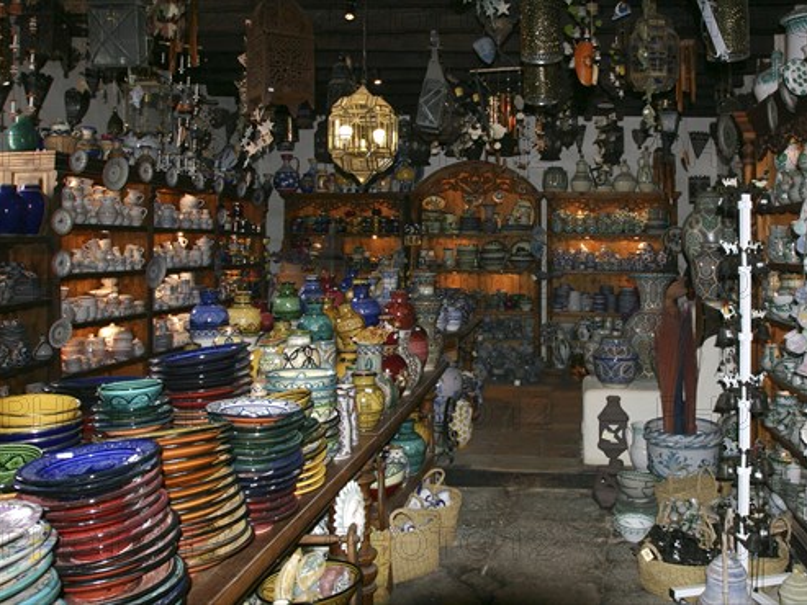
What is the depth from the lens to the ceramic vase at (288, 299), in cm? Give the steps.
Edges: (287, 281), (287, 321)
Actual size across the view ≈ 14.7 cm
Size in pixels = 321 − 281 = 40 px
Focal length ≈ 810 px
Depth = focal length × actual size ÷ size in pixels = 810 × 14.7 ÷ 40 = 297.7 cm
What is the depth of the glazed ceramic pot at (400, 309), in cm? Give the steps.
Edges: (400, 289), (400, 329)
Actual size across the view ≈ 19.0 cm
Size in pixels = 329 − 289 = 40 px
Depth = focal length × actual size ÷ size in pixels = 810 × 19.0 ÷ 40 = 384.8 cm
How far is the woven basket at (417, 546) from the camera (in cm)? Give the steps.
Edges: (403, 507), (405, 582)
Actual size across the view ≈ 33.8 cm
Size in pixels = √((405 − 403)² + (582 − 507)²) = 75 px
Depth = focal length × actual size ÷ size in pixels = 810 × 33.8 ÷ 75 = 365.0 cm
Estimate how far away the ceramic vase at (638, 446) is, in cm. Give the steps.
Edges: (636, 421), (640, 470)
Actual size across the view ≈ 29.0 cm
Size in pixels = √((640 − 636)² + (470 − 421)²) = 49 px
Depth = focal length × actual size ÷ size in pixels = 810 × 29.0 ÷ 49 = 479.4 cm
